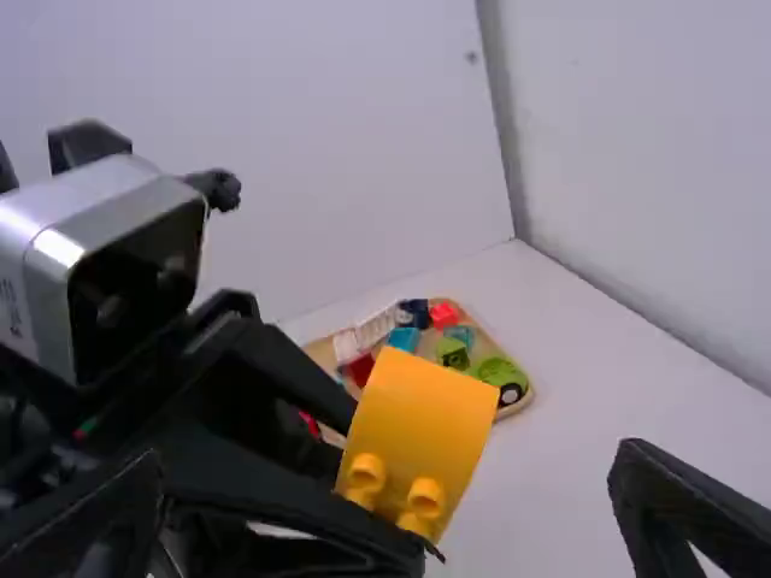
### is it lined up with the yellow block within 0.02 m or not
(Y/N)
Y.

